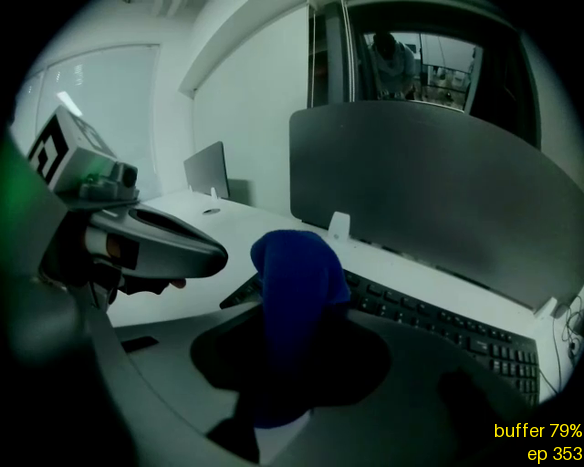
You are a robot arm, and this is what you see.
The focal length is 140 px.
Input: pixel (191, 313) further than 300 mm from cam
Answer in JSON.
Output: {"answer": false}
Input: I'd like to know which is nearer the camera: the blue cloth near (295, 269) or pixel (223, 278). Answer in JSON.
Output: {"answer": "blue cloth near (295, 269)"}
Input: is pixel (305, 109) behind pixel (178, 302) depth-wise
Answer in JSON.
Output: {"answer": true}
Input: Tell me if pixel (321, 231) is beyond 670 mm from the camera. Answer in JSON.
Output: {"answer": false}
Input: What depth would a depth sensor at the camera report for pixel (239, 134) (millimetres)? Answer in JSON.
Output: {"answer_mm": 616}
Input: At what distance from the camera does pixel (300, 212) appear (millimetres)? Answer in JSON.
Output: {"answer_mm": 323}
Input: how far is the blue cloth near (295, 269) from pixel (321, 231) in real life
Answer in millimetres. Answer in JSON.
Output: {"answer_mm": 247}
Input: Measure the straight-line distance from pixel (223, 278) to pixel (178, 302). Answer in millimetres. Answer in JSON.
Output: {"answer_mm": 77}
